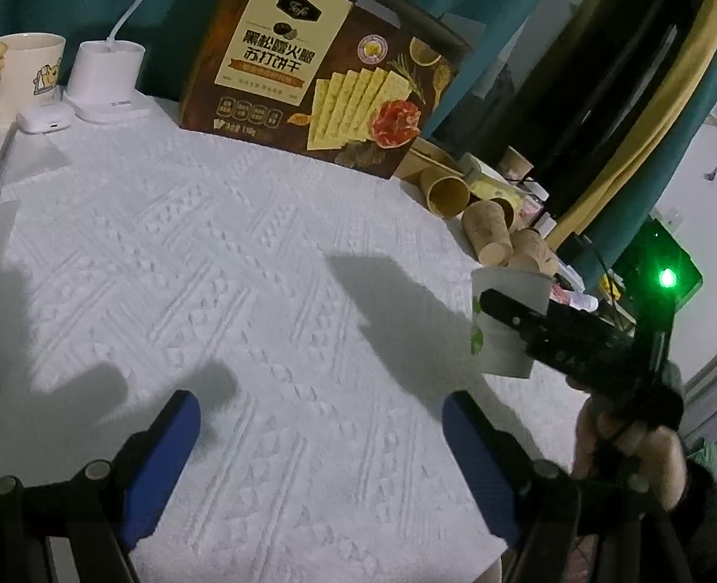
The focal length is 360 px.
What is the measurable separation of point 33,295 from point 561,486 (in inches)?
10.10

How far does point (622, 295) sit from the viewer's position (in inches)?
52.55

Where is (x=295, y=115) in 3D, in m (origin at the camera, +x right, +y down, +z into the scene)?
(-0.075, -0.224, 0.414)

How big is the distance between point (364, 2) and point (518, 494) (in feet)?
1.513

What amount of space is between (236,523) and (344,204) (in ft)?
1.180

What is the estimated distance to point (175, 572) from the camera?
0.107 m

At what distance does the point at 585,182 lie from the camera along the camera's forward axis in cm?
103.8

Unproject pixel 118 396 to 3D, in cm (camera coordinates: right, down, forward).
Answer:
(-12.1, 5.4, 14.8)

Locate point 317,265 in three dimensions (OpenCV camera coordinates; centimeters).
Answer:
(-3.5, -2.3, 31.3)

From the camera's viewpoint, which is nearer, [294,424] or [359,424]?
[294,424]

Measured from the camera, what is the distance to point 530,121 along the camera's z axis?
1185 mm

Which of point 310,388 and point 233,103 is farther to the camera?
point 233,103

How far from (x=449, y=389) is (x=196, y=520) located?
22.2cm

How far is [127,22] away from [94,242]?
364mm

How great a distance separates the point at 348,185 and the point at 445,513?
15.74 inches

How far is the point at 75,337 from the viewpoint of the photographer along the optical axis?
0.151 metres

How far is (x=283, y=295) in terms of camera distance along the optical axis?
0.867ft

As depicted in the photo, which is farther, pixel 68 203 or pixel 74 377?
pixel 68 203

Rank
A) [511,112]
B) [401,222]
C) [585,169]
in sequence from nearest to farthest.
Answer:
1. [401,222]
2. [585,169]
3. [511,112]

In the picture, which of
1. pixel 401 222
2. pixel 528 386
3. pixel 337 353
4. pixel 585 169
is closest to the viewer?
pixel 337 353

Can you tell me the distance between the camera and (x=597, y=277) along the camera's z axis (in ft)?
3.655

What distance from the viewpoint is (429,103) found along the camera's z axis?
0.478 m

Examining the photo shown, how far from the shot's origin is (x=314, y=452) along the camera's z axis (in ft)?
0.624
